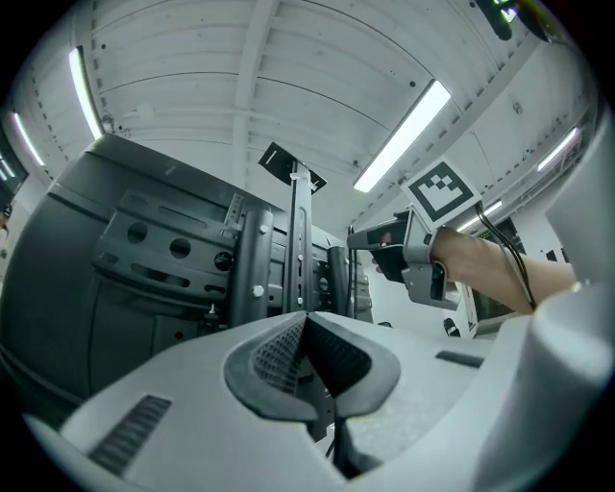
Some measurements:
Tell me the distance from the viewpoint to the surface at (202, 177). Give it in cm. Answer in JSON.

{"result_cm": 33.9}

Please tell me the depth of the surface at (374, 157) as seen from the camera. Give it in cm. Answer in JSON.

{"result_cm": 110.7}

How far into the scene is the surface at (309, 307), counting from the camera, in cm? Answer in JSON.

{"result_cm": 27.9}

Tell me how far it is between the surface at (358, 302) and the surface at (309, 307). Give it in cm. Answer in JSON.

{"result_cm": 21.1}

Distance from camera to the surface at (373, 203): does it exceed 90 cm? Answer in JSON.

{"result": true}

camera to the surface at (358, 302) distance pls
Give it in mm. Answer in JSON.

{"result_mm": 414}

